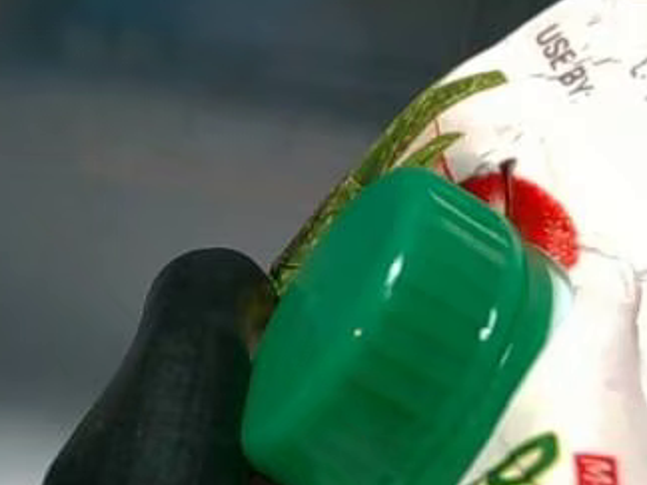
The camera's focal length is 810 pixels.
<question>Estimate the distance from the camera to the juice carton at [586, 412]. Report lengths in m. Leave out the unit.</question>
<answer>0.063</answer>
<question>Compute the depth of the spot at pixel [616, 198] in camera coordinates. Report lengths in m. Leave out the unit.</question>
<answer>0.078</answer>
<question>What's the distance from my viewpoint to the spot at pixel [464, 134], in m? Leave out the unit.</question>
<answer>0.085</answer>
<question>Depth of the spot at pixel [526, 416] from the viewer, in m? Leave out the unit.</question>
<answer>0.063</answer>
